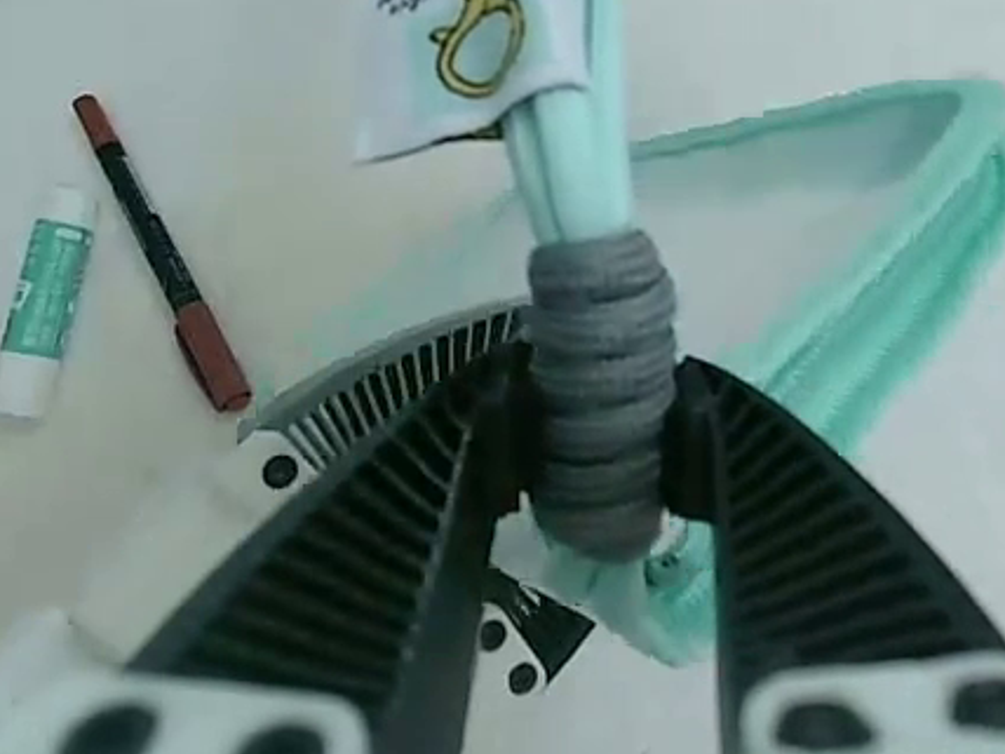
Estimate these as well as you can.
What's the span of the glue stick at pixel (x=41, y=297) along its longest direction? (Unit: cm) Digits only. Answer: 8.1
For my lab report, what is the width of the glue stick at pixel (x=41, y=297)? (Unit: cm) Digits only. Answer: 2.2
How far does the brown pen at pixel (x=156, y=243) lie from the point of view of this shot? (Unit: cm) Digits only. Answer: 36.2
